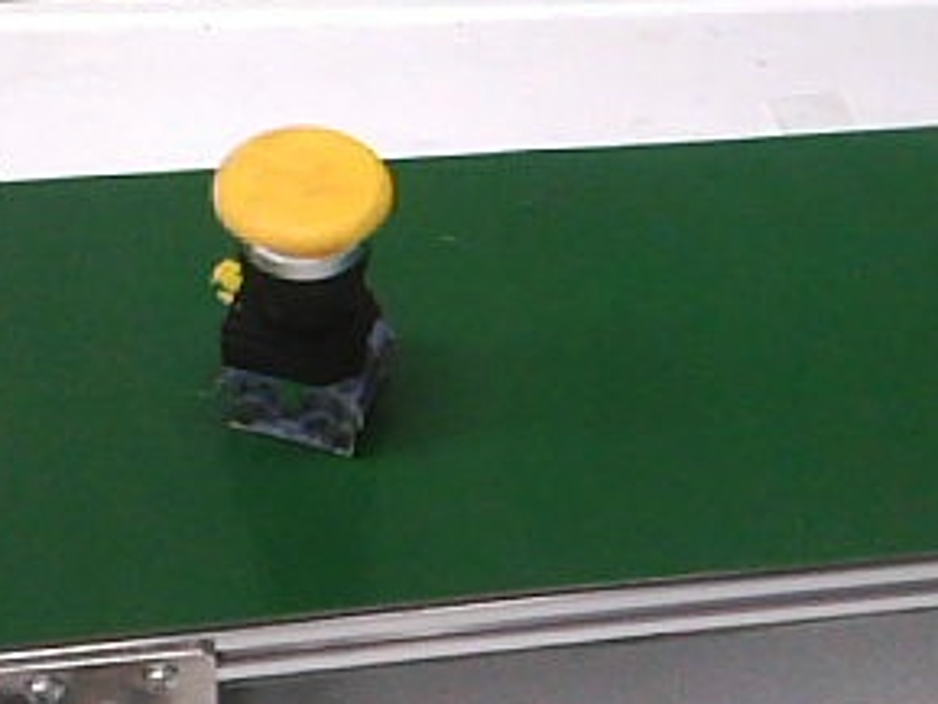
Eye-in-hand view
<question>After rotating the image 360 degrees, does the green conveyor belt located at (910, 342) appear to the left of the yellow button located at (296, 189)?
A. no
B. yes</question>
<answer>A</answer>
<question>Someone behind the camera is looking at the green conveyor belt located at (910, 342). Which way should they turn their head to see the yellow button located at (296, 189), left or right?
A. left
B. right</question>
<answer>A</answer>
